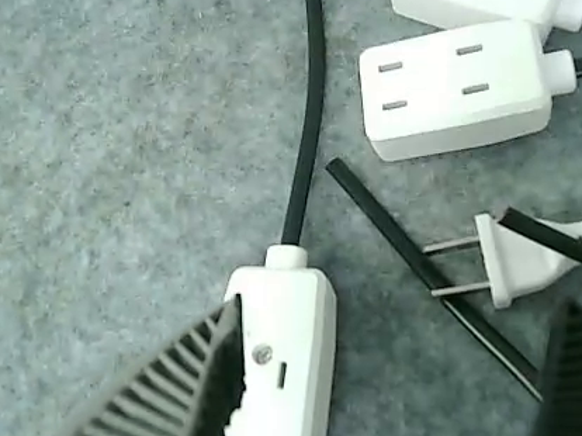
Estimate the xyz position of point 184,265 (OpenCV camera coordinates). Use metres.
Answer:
(-0.034, 0.015, 0.202)

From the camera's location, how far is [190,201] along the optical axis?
20.9cm

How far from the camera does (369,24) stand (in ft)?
0.692

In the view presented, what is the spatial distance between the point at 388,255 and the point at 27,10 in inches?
7.22

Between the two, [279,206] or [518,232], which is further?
[279,206]

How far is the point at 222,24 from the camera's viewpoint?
0.230 m

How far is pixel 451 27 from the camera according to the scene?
193 mm

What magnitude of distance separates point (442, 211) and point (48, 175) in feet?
0.459

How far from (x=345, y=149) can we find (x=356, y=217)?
23 mm

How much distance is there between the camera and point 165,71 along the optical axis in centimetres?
23.1

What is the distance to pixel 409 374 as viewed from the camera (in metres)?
0.170

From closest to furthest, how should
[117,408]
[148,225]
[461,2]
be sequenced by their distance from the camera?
[117,408] < [461,2] < [148,225]

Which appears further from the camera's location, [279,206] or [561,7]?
[279,206]

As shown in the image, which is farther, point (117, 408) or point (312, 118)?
point (312, 118)

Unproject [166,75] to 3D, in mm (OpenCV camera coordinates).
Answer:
(-45, -52, 230)

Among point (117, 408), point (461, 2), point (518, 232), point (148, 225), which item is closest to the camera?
point (117, 408)

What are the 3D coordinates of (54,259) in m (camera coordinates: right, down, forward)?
(-0.080, 0.014, 0.218)

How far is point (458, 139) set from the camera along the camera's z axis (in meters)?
0.173

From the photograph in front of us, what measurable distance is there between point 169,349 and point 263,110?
0.119m

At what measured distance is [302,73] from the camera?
21.3cm

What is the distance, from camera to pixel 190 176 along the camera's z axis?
21.2cm

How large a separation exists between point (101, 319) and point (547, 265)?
0.441ft

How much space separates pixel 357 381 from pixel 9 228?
0.136 meters
